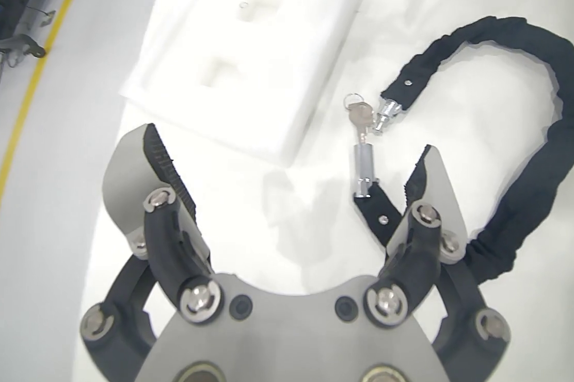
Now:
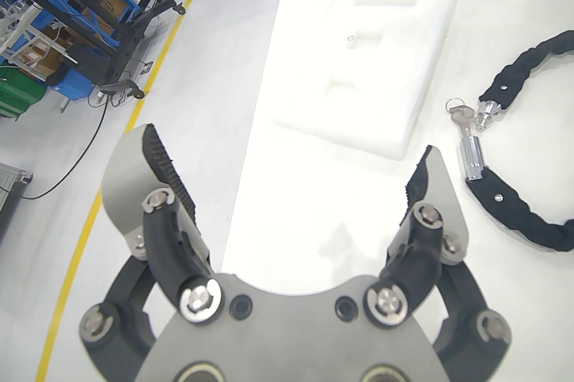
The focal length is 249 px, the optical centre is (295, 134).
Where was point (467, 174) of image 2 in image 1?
[355, 189]
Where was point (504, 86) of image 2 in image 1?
[408, 82]
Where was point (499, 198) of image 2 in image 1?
[384, 220]
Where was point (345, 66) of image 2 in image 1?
[230, 44]
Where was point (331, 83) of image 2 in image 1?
[213, 66]
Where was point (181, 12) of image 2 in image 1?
out of view
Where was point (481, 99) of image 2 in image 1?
[383, 95]
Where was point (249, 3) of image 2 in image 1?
out of view
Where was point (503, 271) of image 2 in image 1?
hidden
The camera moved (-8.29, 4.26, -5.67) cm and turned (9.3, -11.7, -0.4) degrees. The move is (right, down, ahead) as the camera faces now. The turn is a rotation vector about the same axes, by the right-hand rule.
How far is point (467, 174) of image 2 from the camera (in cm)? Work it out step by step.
In image 1: (355, 189)
Lens distortion: small
With the camera's turn undone = (355, 189) rotated by (-9.3, 11.7, 0.4) degrees = (417, 240)
Disparity in y = 240 − 174 = 66 px
Pixels from centre = 240 − 134 = 106 px
Depth = (focal length × move down − pixels from centre × move ahead) / disparity = (249 × 4.26 − 106 × (-5.67)) / 66 = (1060.74 − (-601.02)) / 66 = 1661.76 / 66 = 25.2 cm
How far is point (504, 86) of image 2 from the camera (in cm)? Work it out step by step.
In image 1: (408, 82)
Lens distortion: too large to triangulate
Estimated depth ≈ 27.7 cm
